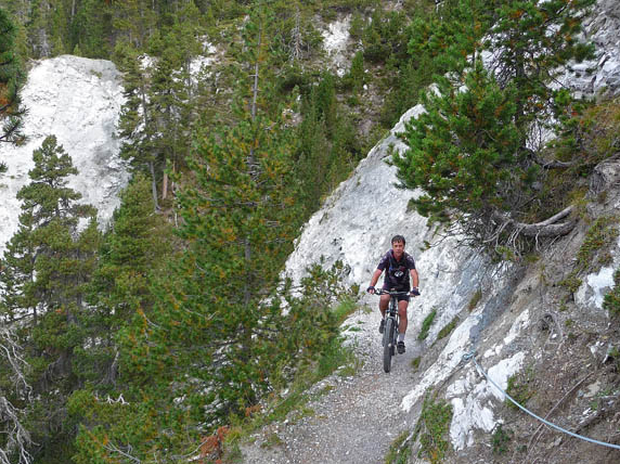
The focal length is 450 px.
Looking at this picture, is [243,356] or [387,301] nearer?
[387,301]

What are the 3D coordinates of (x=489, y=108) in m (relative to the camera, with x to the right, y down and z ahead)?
(2.32, -1.58, 5.78)

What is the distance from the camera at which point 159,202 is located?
3715cm

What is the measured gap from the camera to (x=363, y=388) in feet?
26.8

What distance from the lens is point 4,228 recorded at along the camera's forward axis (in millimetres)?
34851

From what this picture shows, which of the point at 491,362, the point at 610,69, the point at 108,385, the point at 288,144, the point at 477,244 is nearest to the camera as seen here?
the point at 491,362

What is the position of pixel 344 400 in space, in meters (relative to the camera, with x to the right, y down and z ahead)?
(0.62, 3.04, 7.89)

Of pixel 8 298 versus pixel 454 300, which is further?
pixel 8 298

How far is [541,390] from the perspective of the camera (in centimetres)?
442

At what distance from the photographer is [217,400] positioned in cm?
940

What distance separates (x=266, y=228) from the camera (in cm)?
973

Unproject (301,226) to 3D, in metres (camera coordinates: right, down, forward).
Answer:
(-0.19, -0.13, 10.76)

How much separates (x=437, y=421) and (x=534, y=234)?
3098 mm

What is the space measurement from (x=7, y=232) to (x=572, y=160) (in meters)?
38.9

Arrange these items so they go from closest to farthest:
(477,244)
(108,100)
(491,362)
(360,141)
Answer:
1. (491,362)
2. (477,244)
3. (360,141)
4. (108,100)

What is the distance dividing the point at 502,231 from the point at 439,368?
2366 millimetres

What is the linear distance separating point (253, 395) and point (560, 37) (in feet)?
27.0

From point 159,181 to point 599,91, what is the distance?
3476 cm

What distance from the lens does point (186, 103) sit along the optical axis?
118 ft

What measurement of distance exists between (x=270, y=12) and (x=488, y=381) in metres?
10.5

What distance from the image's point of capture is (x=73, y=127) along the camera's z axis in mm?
41595

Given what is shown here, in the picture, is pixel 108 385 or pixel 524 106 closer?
pixel 524 106

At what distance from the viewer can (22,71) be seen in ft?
21.1
